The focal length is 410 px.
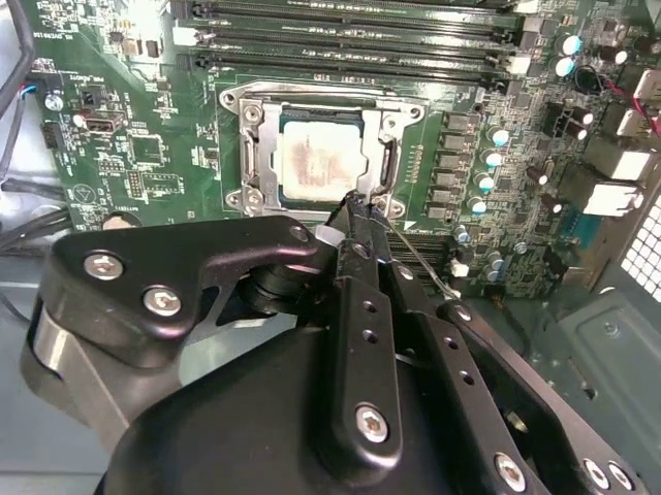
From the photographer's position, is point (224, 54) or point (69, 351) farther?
point (224, 54)

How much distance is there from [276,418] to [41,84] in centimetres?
21.6

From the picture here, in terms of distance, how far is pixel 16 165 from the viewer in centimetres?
23.5

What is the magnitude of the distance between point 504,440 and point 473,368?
19mm

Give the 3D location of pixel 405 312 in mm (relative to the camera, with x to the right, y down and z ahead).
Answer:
(19, 17, 104)

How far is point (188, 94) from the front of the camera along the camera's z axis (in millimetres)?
202

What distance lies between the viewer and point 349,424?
6.0 centimetres

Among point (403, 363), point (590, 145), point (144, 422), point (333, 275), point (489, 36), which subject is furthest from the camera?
point (590, 145)

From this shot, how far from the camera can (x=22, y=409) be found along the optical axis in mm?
184

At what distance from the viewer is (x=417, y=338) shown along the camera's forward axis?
0.096 meters

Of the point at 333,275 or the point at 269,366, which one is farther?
the point at 333,275

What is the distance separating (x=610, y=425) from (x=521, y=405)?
12.7 cm

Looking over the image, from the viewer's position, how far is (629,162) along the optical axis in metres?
0.195

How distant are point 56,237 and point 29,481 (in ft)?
0.506

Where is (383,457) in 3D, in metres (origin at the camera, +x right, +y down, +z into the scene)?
(0.008, 0.030, 0.058)

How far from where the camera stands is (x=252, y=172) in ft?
0.718

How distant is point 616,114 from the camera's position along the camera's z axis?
0.201 metres

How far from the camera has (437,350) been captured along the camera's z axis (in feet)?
0.288

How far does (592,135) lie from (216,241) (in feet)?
0.699

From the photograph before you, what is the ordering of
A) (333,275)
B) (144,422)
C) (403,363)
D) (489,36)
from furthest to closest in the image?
1. (489,36)
2. (333,275)
3. (403,363)
4. (144,422)

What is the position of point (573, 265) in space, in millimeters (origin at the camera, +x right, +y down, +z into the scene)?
(141, 12, 235)

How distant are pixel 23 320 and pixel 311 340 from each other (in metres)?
0.223

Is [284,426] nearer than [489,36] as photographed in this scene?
Yes
